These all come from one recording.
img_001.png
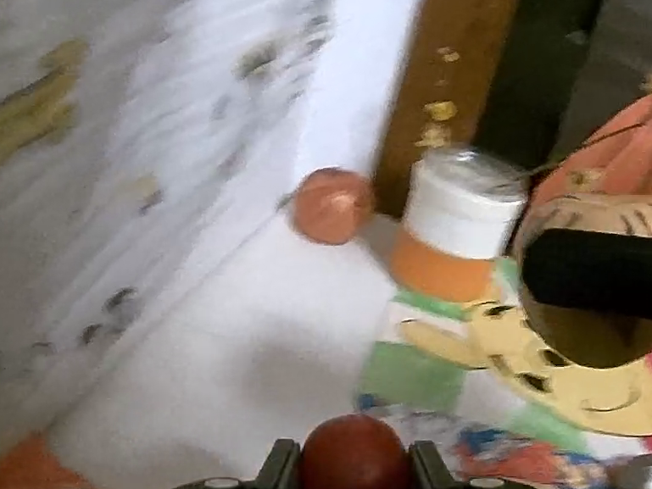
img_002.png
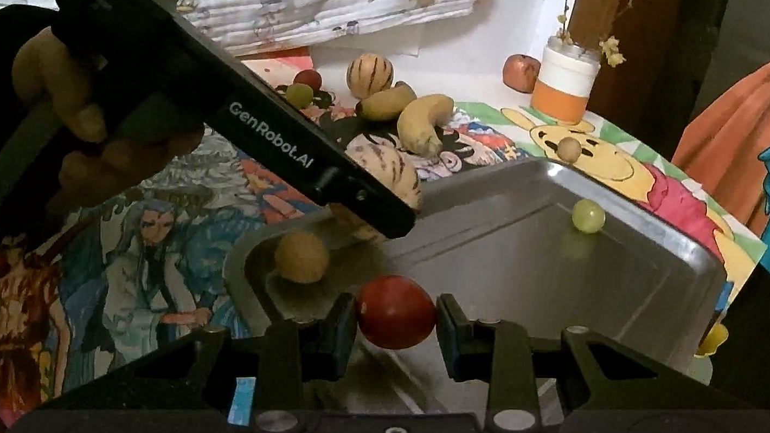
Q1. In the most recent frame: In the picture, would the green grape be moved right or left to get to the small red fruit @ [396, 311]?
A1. Left

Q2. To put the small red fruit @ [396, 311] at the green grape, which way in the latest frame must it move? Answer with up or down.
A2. Up

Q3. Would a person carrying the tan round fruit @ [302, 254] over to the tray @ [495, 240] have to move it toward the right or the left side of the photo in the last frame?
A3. Right

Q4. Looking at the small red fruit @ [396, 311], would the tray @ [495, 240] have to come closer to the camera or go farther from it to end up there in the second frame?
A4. Closer

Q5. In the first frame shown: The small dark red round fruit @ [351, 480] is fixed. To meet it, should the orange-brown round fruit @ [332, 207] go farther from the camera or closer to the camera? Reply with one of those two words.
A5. Closer

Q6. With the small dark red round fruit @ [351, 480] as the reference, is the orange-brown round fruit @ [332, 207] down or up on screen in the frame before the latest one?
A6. Up

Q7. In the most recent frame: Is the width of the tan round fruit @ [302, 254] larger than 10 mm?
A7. Yes

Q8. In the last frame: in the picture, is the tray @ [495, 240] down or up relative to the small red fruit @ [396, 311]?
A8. Up

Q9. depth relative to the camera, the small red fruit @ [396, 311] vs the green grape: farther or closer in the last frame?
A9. Closer

